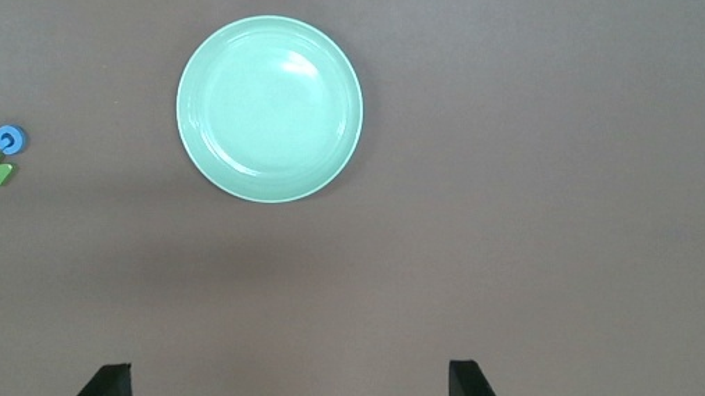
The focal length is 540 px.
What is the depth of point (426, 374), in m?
0.65
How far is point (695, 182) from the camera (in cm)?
60.4
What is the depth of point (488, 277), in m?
0.63
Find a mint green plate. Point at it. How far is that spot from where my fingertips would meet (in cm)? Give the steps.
Where the fingertips would meet: at (290, 371), depth ~ 16.4 cm
Mint green plate: at (269, 93), depth ~ 59.5 cm
Forward = object depth - fingertip depth = 59.5 - 16.4 = 43.1 cm
Right of the fingertips ~ -5.2 cm
Down from the fingertips ~ -15.0 cm
Total distance = sqrt(forward**2 + right**2 + down**2) = sqrt(43.1**2 + (-5.2)**2 + (-15.0)**2) = 45.9 cm
